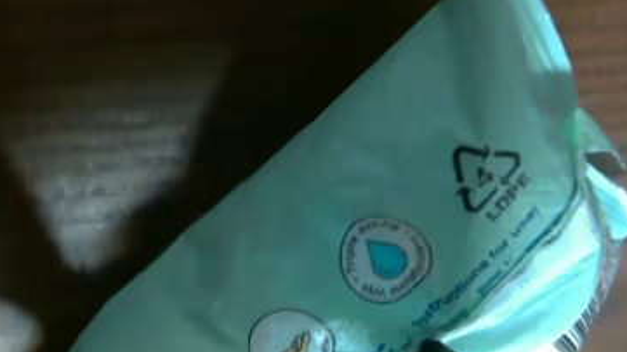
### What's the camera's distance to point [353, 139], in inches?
The camera is 3.7 in from point [353, 139].

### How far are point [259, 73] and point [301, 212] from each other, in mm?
Somewhere around 24 mm.

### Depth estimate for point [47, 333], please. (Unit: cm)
Somewhere near 10.0 cm.

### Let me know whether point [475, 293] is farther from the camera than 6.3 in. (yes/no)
no

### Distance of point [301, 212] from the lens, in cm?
I'd estimate 9.4 cm.

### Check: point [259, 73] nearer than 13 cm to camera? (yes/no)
yes

